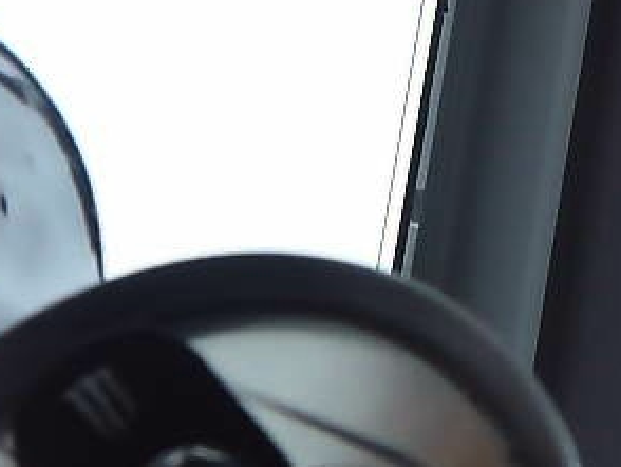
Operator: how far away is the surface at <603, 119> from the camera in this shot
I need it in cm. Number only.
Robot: 53.6
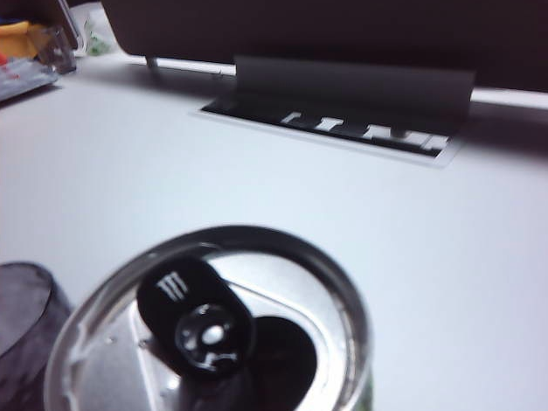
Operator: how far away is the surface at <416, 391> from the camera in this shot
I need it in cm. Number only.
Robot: 21.5
